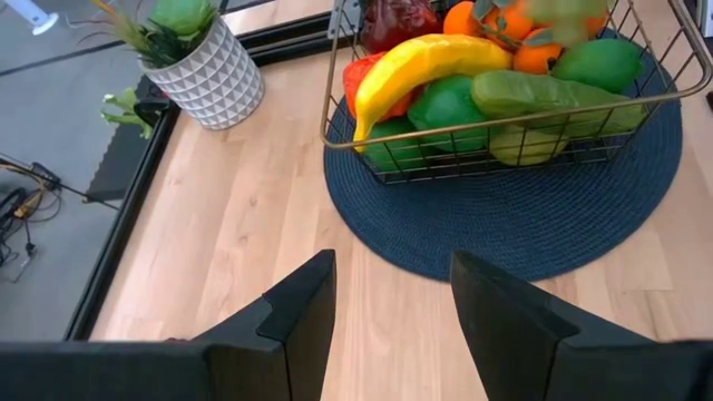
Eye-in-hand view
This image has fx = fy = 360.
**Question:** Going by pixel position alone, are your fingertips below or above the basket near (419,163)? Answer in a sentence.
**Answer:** The fingertips appear below the basket near (419,163) in the photo.

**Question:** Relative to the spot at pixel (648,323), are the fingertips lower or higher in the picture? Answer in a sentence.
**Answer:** In the picture, the fingertips appear higher than the spot at pixel (648,323).

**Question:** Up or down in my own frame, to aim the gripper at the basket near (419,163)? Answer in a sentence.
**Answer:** You'd move down.

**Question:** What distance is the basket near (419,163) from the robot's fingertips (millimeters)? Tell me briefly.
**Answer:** Estimated at 257mm.

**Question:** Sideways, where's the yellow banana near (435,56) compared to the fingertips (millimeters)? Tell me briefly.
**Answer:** Roughly 50mm right.

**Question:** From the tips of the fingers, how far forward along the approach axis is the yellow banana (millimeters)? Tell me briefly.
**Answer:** Roughly 214mm ahead of the tips.

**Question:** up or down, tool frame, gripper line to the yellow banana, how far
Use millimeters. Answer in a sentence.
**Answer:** Moving 68mm up aligns it.

